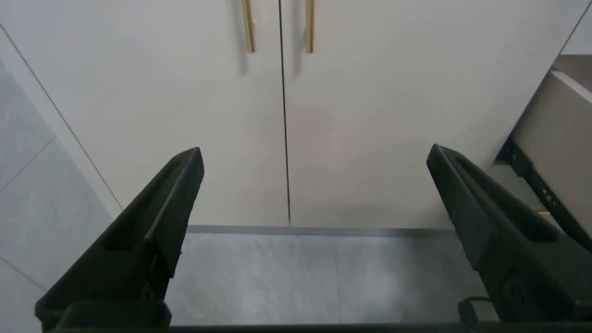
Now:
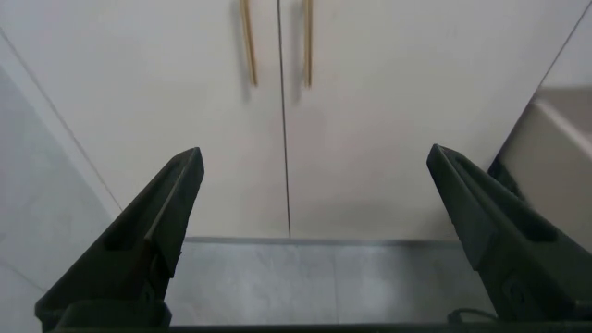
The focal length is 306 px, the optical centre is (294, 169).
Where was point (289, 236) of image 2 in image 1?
[289, 225]
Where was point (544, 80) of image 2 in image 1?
[566, 46]
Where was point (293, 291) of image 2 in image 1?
[294, 283]
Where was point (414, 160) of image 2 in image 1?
[423, 140]
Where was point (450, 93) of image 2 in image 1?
[463, 63]
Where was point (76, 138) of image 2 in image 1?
[62, 115]
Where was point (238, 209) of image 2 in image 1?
[235, 195]
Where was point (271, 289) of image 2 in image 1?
[270, 280]
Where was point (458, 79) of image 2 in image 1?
[472, 46]
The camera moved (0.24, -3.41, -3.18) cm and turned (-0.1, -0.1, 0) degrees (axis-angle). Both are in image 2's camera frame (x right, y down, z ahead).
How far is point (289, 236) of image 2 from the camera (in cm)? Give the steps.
Same point in image 1: (289, 225)
Lens distortion: small
With the camera's turn undone = (289, 225) rotated by (0.1, 0.1, 0) degrees = (290, 224)
Parallax in y = 224 - 236 = -12 px
Pixels from centre = 224 - 169 = 55 px
Depth = (focal length × move down - pixels from centre × move ahead) / parallax = (306 × (-3.41) - 55 × (-3.18)) / (-12) = (-1043.46 - (-174.9)) / (-12) = -868.56 / (-12) = 72.4 cm
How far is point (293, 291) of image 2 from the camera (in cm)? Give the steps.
Same point in image 1: (294, 283)
Lens distortion: small
With the camera's turn undone = (294, 283) rotated by (0.1, 0.1, 0) degrees = (295, 282)
Parallax in y = 282 - 291 = -9 px, too small to triangulate
Estimated depth ≈ 75.4 cm
